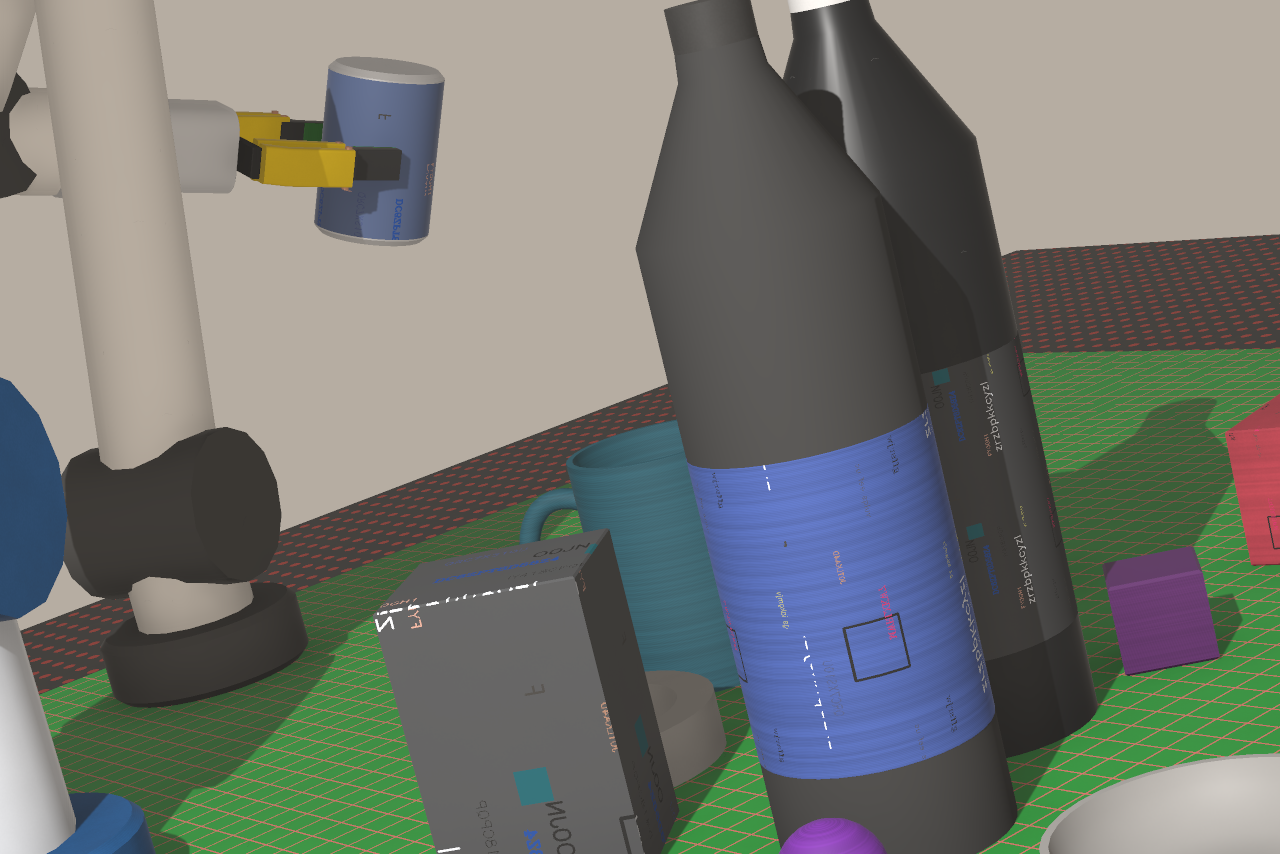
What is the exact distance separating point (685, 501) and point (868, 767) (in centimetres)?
27.8

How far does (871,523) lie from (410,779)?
34.9 cm

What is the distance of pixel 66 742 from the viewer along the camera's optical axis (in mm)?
1366

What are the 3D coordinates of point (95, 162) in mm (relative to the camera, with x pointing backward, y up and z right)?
(-1389, 141, -291)

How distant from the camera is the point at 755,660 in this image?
3.007 ft

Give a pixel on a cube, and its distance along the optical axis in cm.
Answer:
(1161,611), 105.6 cm

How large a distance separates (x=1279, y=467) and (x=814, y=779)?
0.34 m

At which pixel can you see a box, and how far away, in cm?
[528,702], 96.2 cm

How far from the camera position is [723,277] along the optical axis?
874 mm

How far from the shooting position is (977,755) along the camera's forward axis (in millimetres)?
918

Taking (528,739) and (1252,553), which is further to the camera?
(1252,553)

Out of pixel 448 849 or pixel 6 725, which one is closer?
pixel 448 849

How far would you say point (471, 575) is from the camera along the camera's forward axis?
0.99 metres

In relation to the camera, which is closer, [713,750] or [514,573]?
[514,573]

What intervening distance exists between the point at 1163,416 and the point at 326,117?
0.56m

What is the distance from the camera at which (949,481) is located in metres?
0.98

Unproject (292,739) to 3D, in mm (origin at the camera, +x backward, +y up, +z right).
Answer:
(-1269, -153, -170)

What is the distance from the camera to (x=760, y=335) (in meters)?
0.88

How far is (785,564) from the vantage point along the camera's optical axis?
35.21 inches
